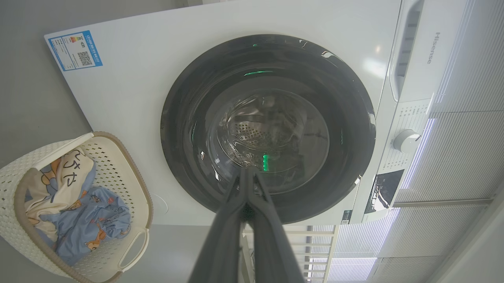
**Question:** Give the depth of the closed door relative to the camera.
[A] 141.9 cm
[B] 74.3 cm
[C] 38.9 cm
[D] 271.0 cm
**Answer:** C

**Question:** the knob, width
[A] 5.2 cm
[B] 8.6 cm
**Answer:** A

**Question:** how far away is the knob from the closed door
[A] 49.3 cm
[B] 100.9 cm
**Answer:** A

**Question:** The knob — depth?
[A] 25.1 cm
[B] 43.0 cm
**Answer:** B

